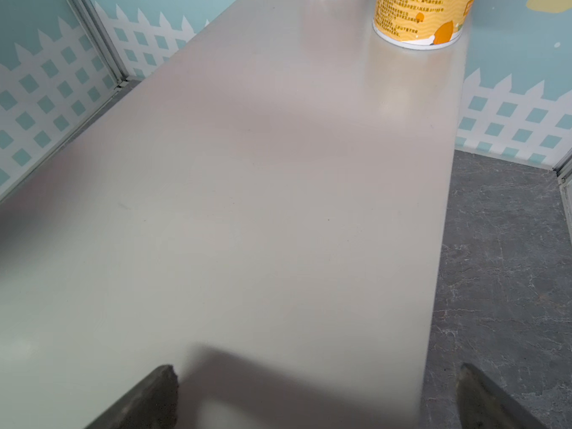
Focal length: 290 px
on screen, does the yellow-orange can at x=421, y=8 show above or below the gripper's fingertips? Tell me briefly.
In the picture, the yellow-orange can at x=421, y=8 is above the gripper's fingertips.
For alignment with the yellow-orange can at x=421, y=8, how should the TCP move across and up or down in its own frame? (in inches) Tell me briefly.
It's 3.1 in right and 4.9 in up.
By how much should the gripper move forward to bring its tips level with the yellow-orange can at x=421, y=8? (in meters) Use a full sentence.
Along the tool axis, the yellow-orange can at x=421, y=8 sits beyond the tool tip by 0.185 m.
